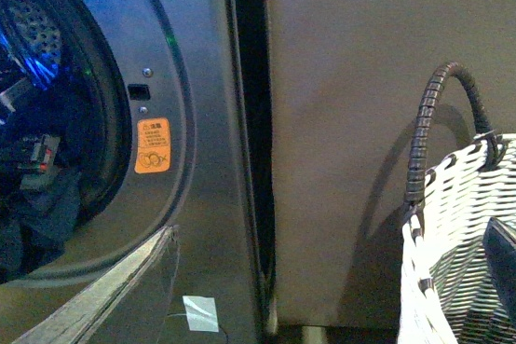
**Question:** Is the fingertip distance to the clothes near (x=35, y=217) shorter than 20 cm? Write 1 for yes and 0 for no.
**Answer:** 0

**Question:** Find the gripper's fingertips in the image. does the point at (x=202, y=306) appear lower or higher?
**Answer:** Lower

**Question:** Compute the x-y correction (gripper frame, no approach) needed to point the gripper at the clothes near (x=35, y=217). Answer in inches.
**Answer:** Left by 10.7 in, down by 7.2 in

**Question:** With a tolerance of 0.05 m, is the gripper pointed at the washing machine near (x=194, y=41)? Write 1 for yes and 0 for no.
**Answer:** 0

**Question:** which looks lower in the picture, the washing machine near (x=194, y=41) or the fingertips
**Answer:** The fingertips

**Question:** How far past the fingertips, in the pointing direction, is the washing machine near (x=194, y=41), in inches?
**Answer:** About 8.3 in

